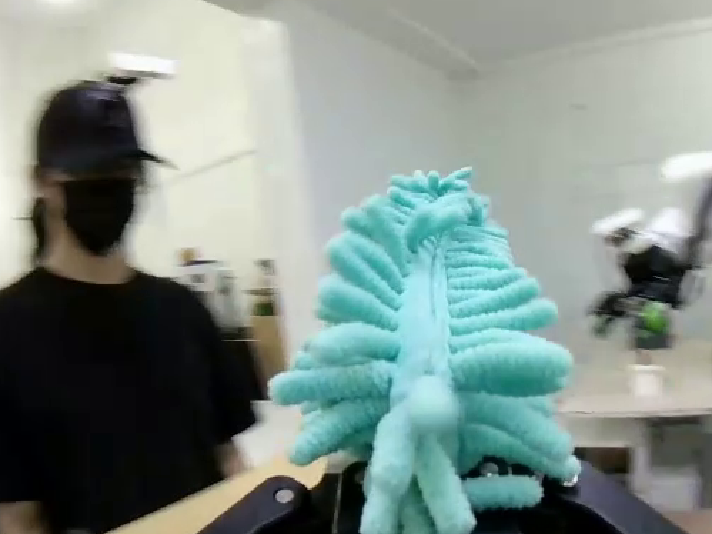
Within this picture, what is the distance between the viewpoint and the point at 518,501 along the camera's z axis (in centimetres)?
9.0

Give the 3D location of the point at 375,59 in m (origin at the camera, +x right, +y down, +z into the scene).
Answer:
(0.094, -1.078, 2.543)

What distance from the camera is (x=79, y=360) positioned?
60.2 centimetres

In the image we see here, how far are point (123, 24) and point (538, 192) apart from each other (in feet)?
14.795

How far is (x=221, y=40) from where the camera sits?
3.877 meters

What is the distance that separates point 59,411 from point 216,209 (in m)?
3.750

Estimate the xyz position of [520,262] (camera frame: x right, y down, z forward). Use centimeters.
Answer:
(109.4, -3.1, 333.7)

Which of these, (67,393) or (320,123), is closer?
(67,393)

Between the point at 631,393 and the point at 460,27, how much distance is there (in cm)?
196.0

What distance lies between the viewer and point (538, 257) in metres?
3.251

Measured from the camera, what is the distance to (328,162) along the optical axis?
216.5cm

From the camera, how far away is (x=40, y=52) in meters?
5.126

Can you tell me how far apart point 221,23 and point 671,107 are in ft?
11.215

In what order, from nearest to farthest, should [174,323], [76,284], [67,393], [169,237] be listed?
[67,393], [76,284], [174,323], [169,237]

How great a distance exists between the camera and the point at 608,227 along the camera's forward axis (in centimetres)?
71.9

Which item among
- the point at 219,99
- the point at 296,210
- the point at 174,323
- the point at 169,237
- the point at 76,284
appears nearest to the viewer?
the point at 76,284

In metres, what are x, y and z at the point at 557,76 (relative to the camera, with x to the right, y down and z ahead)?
(1.247, -1.194, 2.915)

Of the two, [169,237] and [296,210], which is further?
[169,237]

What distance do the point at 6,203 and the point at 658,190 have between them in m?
6.142

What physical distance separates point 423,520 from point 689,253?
31.09 inches

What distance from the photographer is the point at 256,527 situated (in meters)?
0.090

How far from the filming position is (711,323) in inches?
94.44

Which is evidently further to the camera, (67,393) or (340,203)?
(340,203)
